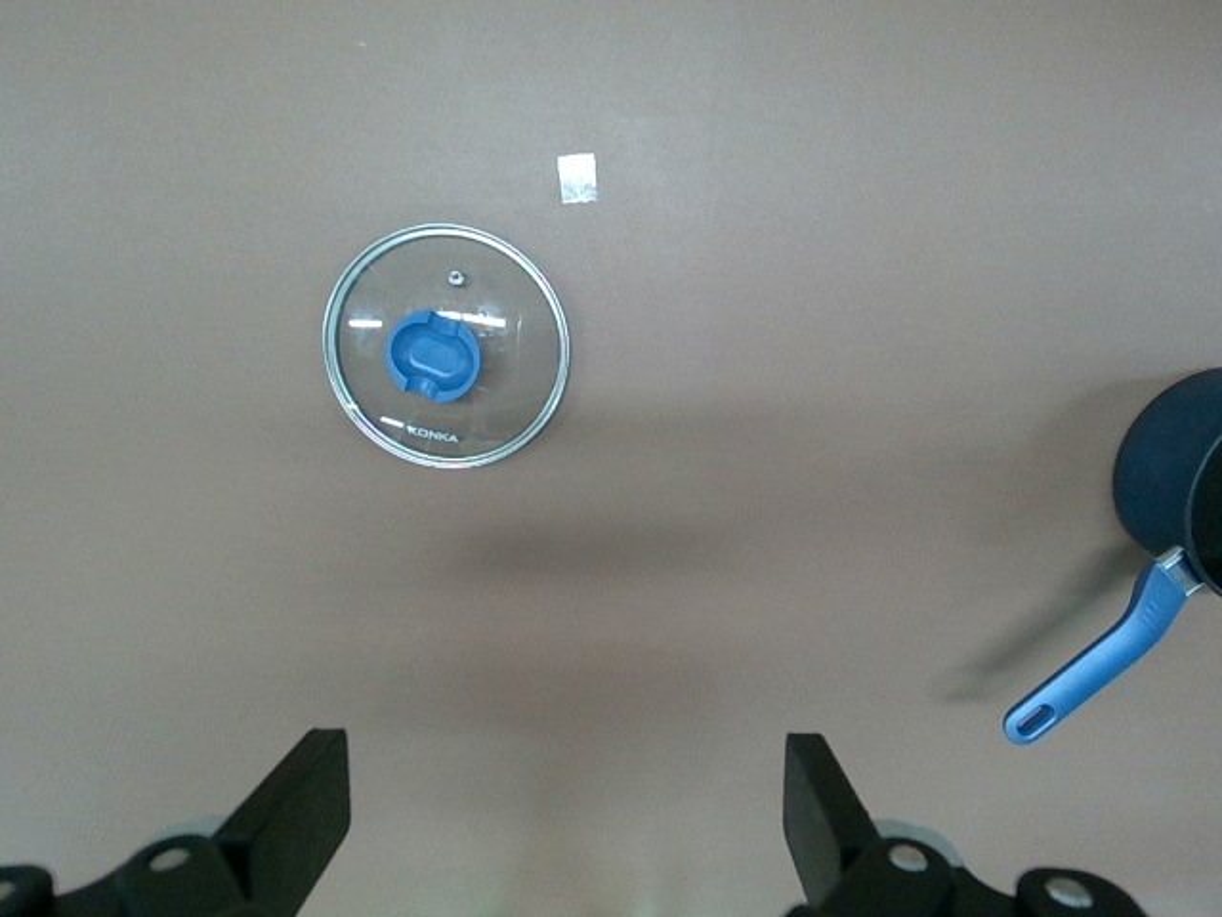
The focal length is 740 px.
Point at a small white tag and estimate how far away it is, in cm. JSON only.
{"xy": [579, 170], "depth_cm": 50.1}
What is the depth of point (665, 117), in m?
0.49
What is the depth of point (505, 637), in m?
0.59
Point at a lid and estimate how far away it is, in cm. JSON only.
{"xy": [443, 329], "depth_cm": 47.7}
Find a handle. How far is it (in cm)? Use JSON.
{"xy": [1169, 581], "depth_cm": 51.8}
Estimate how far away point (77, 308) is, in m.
0.51
